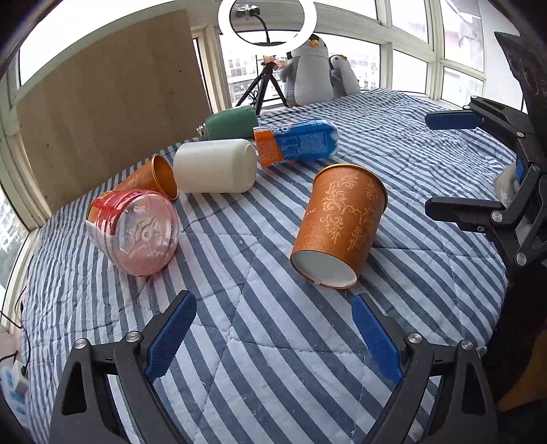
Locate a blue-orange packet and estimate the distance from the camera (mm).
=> [295, 143], 279 mm
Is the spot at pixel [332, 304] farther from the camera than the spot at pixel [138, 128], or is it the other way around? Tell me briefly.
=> The spot at pixel [138, 128], by depth.
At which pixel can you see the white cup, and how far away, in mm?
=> [215, 167], 234 mm
